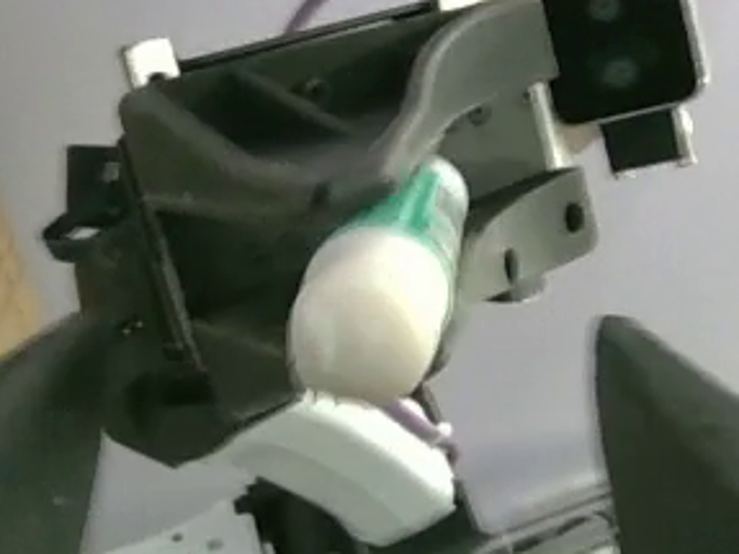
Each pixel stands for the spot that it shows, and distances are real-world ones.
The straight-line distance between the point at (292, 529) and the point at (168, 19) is 16 inches.
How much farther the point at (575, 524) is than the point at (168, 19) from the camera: 6 inches.
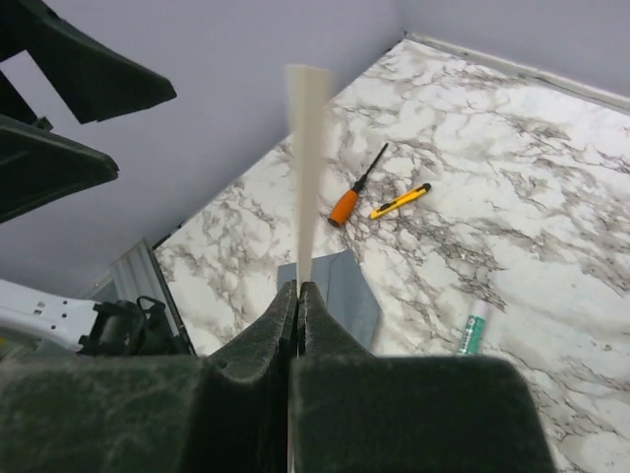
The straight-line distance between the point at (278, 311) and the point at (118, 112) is 9 inches.
